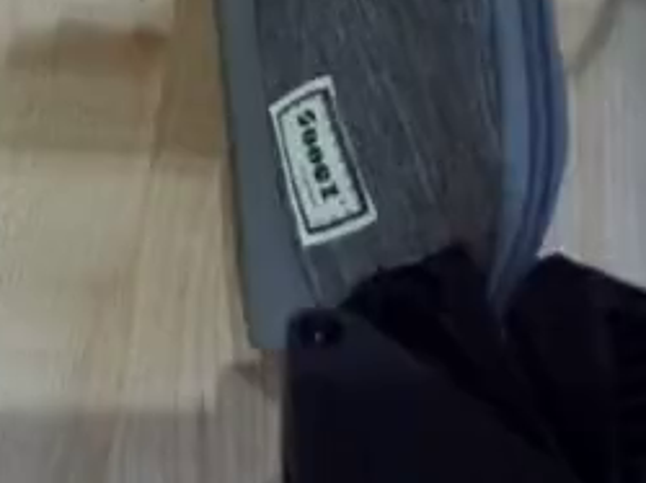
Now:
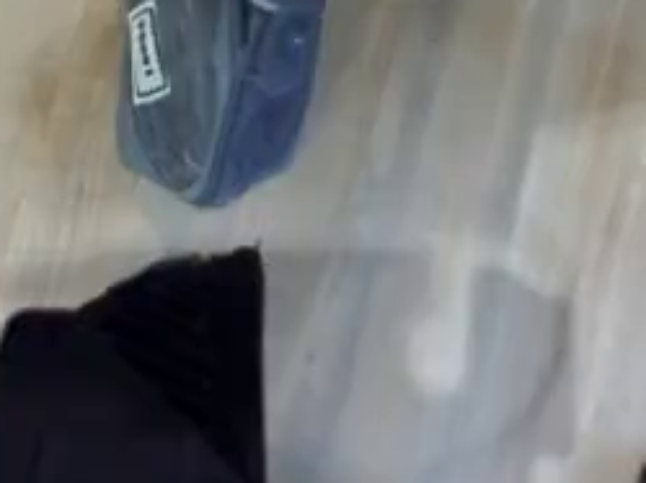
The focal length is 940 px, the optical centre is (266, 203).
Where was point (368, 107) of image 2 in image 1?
[589, 210]
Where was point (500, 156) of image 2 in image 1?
out of view
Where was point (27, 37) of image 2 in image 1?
[76, 189]
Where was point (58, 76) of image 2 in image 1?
[133, 239]
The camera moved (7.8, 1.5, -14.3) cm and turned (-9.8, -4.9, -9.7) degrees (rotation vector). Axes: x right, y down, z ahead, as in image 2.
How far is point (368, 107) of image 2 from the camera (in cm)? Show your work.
Same point in image 1: (589, 210)
Lens distortion: small
Without the rotation = (589, 210) rotated by (9.8, 4.9, 9.7) degrees = (693, 110)
Parallax in x = 693 - 368 = 325 px
Pixels from centre = 693 - 266 = 427 px
Depth = (focal length · move right - pixels from centre · move ahead) / parallax = (940 · 7.8 - 427 · (-14.3)) / 325 = (7332 - (-6106.1)) / 325 = 13438.1 / 325 = 41.3 cm
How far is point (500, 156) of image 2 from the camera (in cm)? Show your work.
Same point in image 1: out of view, so can't triangulate
Depth ≈ 41.3 cm
